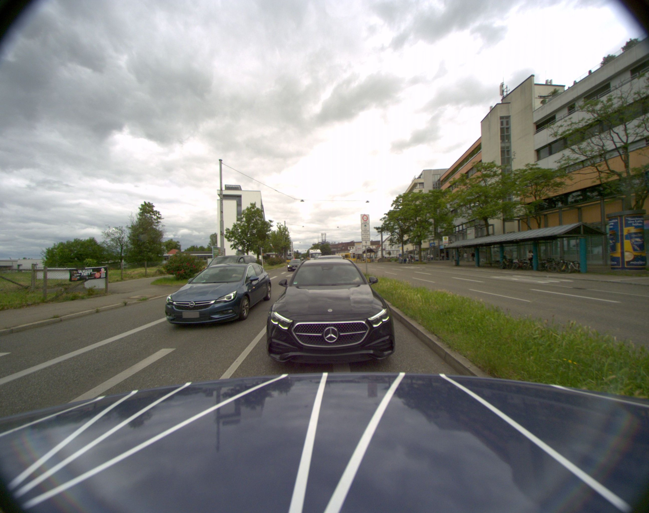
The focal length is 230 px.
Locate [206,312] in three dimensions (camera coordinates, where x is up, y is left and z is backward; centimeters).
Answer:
(-117, 261, -500)

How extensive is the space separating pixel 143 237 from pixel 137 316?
50.2 meters

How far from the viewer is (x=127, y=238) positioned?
4720 centimetres

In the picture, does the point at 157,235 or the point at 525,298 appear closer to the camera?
the point at 525,298

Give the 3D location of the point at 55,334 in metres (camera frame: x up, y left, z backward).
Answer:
(-1.84, 6.61, -5.57)

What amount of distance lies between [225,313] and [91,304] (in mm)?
7775

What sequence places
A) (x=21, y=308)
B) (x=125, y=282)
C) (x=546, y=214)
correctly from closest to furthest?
(x=21, y=308)
(x=125, y=282)
(x=546, y=214)

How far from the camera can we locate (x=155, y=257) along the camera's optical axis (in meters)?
48.3

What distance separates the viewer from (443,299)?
6253 millimetres

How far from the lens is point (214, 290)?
5.63 metres

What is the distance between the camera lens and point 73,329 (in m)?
5.97

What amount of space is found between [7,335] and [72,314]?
200 centimetres

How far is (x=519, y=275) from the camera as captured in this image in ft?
60.2

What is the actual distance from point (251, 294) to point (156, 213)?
201 feet

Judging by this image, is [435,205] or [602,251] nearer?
[602,251]

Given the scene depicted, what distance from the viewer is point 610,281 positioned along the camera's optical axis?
43.4 ft

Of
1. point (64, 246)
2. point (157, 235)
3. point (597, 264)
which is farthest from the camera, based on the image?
point (157, 235)

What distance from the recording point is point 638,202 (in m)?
16.9

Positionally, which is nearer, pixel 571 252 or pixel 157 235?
pixel 571 252

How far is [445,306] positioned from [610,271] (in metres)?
19.5

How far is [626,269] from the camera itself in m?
14.8

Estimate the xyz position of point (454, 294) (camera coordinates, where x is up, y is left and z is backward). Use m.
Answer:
(-1.55, -5.65, -10.03)

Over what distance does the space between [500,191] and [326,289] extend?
101 ft
